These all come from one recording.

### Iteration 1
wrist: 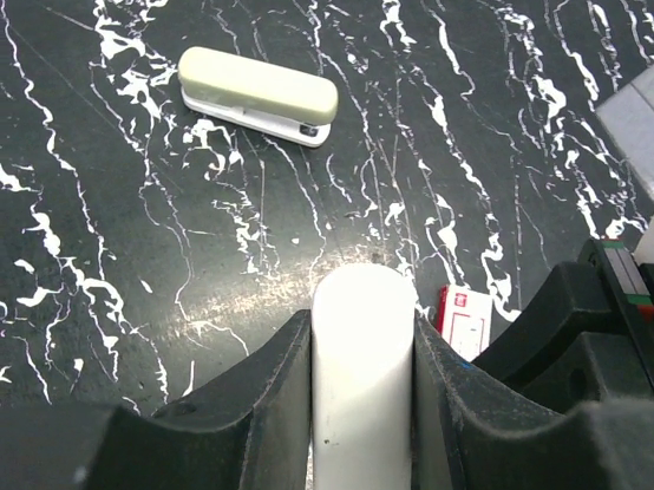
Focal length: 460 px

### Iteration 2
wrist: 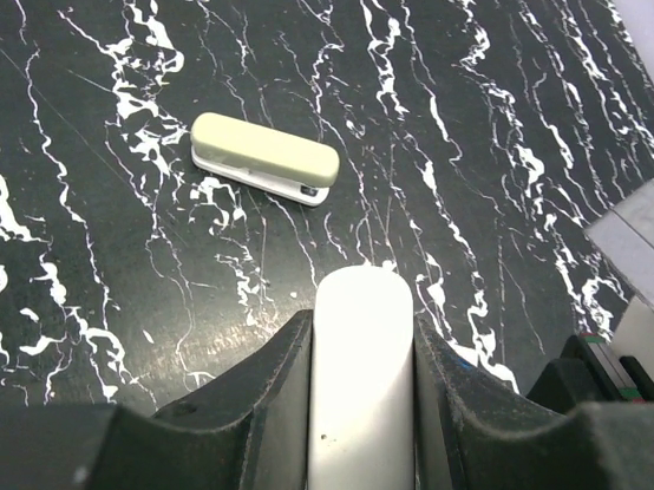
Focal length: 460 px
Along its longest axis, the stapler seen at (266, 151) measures 10.2 cm.
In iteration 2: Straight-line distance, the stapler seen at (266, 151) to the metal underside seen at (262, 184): 3.8 cm.
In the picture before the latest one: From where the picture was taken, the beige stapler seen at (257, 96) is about 29.8 cm away.
